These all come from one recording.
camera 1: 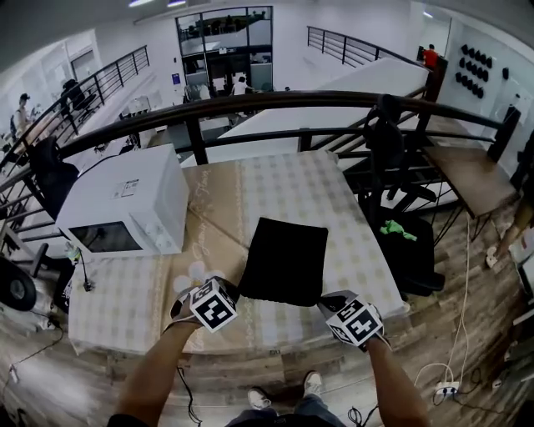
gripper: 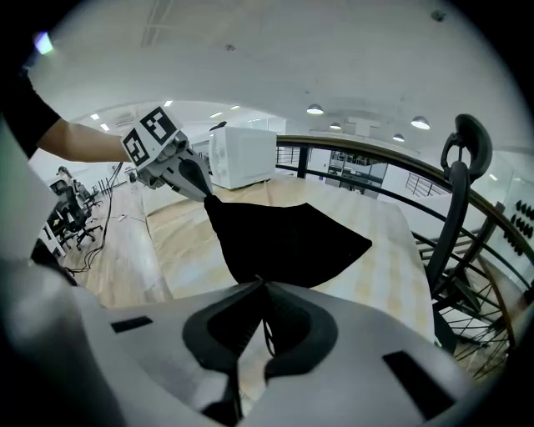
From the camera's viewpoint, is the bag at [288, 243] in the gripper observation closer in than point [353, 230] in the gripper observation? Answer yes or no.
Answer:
Yes
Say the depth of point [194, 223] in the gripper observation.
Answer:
310 mm
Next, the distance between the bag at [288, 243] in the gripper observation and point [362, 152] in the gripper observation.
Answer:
710 mm
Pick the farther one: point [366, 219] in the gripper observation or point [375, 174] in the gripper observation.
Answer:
Point [375, 174] in the gripper observation
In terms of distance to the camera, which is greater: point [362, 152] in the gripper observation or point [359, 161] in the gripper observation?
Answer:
Point [359, 161] in the gripper observation
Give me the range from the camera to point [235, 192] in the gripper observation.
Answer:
499 mm
